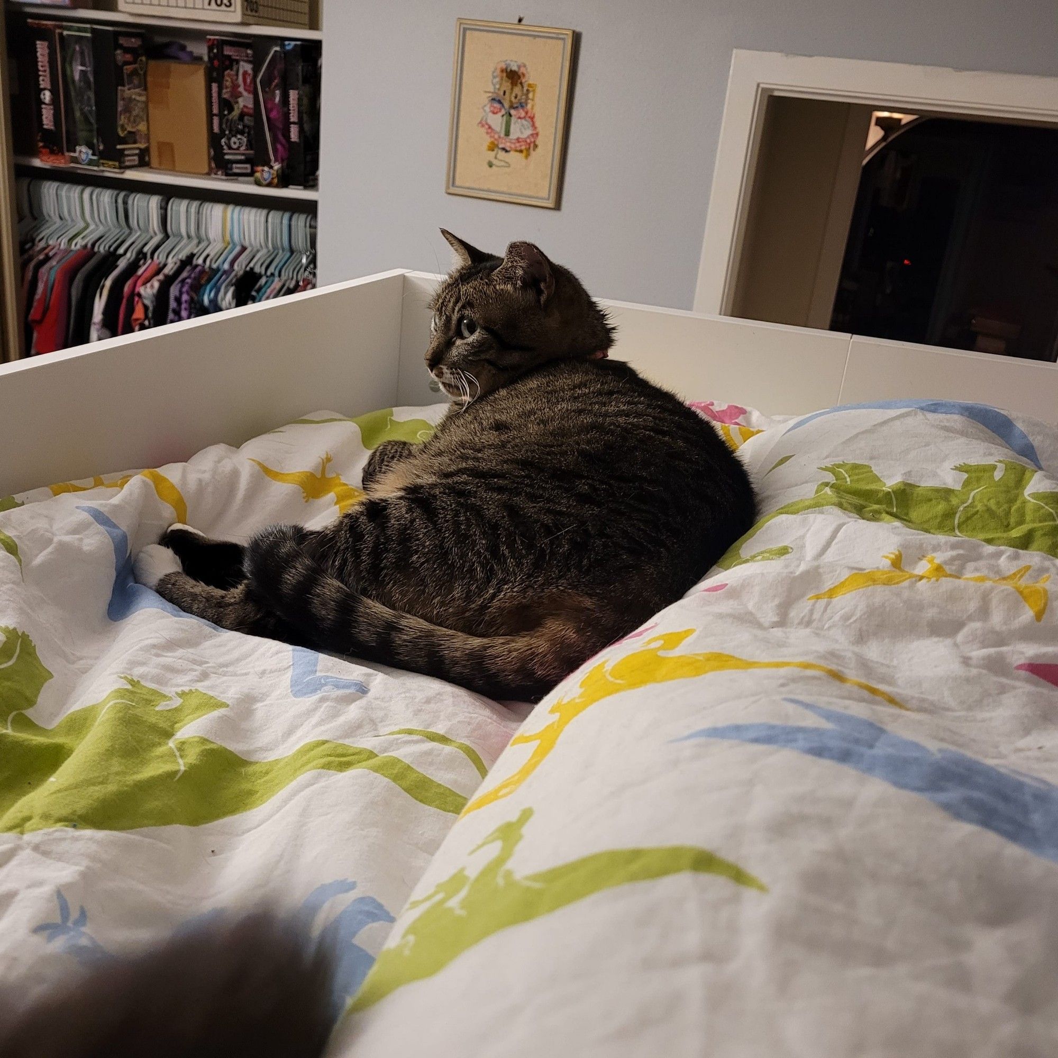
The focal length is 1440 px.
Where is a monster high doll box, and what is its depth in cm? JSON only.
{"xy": [270, 113], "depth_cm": 308.7}
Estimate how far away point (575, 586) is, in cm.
168.9
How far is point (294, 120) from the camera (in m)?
3.083
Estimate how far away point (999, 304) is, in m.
3.977
